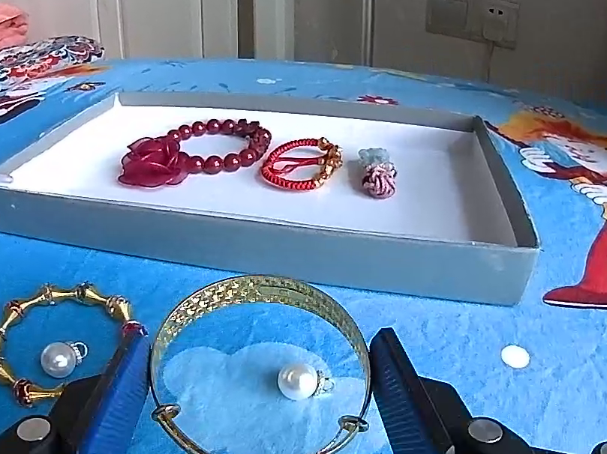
[INFO] sensor-to-shallow grey cardboard tray at (397, 264) distance: 7.4 inches
[INFO] the red fabric rose at (154, 162) est. width: 1.6 inches
